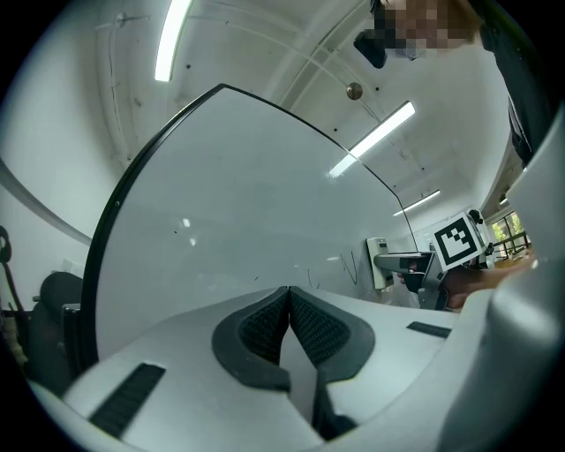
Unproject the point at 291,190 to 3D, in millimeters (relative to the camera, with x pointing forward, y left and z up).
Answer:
(226, -13, 58)

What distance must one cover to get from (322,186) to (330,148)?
0.805 feet

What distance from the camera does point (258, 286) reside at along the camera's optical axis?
13.7 centimetres

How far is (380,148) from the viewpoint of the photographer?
2.599 m

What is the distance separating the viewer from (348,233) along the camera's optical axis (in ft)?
0.856

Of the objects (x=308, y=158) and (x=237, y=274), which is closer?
(x=237, y=274)

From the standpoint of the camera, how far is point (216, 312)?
0.210ft

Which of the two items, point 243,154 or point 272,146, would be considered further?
point 272,146

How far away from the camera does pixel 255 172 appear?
20.1cm

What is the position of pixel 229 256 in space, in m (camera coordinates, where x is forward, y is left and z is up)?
(0.135, 0.059, -0.035)

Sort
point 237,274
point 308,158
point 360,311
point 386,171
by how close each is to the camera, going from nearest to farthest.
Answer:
point 360,311, point 237,274, point 308,158, point 386,171

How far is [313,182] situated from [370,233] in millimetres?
206

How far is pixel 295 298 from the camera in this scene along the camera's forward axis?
93 millimetres

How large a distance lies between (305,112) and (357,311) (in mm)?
2698

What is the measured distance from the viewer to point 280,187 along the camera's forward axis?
214 millimetres

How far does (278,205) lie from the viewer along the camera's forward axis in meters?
0.197

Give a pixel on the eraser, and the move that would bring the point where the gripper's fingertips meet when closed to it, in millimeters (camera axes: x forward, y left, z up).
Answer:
(379, 277), offset (121, -188, -59)

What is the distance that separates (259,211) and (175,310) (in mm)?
147
